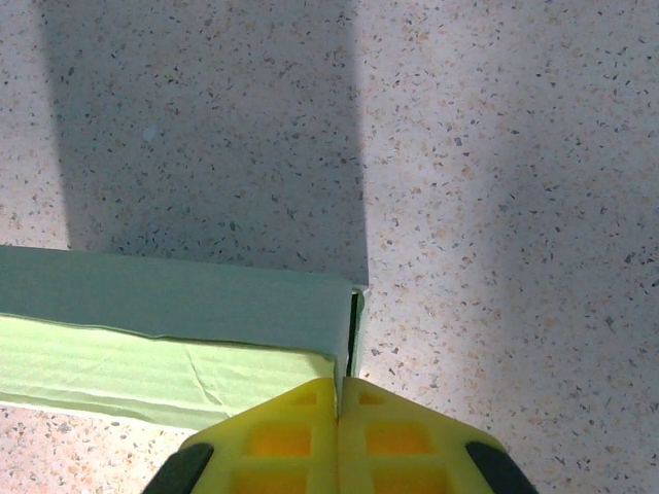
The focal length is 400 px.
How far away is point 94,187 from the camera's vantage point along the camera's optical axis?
0.223 m

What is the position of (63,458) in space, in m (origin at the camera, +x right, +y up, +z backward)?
(-0.141, -0.109, -0.209)

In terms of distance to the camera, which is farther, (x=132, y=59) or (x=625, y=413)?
(x=132, y=59)

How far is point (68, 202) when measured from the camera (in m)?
0.224

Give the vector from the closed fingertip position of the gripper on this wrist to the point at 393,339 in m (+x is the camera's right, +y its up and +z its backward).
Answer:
(0.029, -0.009, -0.105)

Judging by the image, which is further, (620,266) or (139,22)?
(139,22)

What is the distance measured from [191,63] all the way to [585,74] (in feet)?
0.683

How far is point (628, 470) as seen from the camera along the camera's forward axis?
18.1cm

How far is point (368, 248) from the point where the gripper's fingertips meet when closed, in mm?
117

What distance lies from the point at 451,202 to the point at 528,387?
96 millimetres

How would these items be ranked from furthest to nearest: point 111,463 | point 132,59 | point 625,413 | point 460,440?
point 132,59 → point 111,463 → point 625,413 → point 460,440

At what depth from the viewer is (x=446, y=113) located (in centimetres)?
20.6

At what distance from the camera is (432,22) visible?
0.694 ft

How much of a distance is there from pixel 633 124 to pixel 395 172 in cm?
11.8

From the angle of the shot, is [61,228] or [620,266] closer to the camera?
[620,266]

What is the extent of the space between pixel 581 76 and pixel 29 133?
0.993 feet

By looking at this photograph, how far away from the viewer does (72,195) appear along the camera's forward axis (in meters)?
0.224

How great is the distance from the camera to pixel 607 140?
19.6 cm

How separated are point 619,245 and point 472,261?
70mm

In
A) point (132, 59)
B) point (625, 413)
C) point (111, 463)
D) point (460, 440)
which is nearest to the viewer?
point (460, 440)

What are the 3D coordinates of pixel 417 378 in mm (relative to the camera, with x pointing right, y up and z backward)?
(42, -62, -195)

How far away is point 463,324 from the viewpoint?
0.640 ft

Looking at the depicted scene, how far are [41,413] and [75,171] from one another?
0.133 meters

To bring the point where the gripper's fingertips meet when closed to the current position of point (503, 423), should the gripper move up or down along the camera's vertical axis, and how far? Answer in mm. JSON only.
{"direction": "down", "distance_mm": 47}

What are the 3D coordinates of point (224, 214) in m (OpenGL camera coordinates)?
(-0.056, 0.019, -0.213)

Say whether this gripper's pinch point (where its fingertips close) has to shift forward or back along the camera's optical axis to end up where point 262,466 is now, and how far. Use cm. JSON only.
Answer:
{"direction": "back", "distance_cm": 3.5}

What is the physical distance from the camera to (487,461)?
58mm
